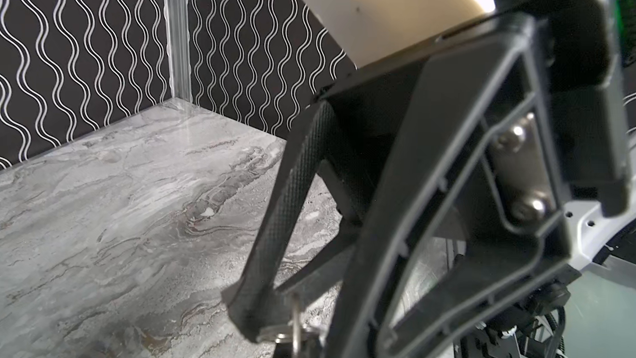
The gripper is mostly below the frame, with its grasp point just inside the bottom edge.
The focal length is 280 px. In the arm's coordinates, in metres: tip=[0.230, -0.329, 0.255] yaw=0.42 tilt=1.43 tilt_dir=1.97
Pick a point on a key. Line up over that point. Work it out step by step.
Key: at (271, 334)
Going straight down, the gripper lands at: (300, 344)
Gap right in the image ~ -0.011 m
Gap up in the image ~ -0.002 m
Image right, in the arm's axes = (cos(yaw), sin(yaw)) = (cos(0.42), sin(0.42)) = (0.913, 0.408)
Image up, in the arm's axes = (-sin(yaw), cos(yaw)) = (-0.408, 0.913)
Move = gap right * image right + gap up * image up = -0.011 * (0.913, 0.408) + (-0.002) * (-0.408, 0.913) = (-0.009, -0.006) m
New position = tip + move = (0.230, -0.329) + (-0.009, -0.006) = (0.221, -0.335) m
Length of the move = sqrt((-0.009)**2 + (-0.006)**2) = 0.011 m
Lined up before moving (within 0.02 m)? 0.011 < 0.02, so yes
